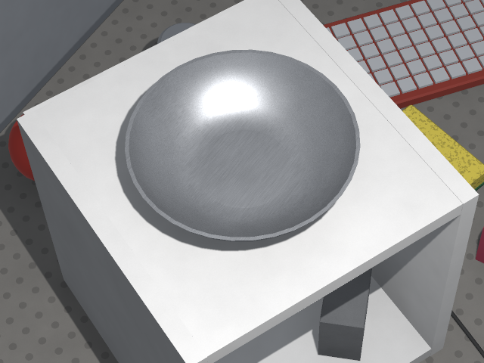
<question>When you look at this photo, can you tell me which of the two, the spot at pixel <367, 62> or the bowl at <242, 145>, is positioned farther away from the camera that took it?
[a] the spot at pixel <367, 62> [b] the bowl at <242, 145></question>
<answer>[a]</answer>
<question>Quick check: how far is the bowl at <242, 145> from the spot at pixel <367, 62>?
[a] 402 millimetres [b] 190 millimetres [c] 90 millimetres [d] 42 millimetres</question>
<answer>[a]</answer>
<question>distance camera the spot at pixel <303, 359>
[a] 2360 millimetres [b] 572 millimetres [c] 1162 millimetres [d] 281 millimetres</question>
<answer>[c]</answer>
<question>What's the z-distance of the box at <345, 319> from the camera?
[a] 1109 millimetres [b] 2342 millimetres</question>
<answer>[a]</answer>
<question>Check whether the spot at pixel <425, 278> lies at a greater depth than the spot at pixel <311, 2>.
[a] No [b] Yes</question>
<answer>[a]</answer>
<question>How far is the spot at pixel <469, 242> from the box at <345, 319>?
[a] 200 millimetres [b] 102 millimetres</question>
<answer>[a]</answer>
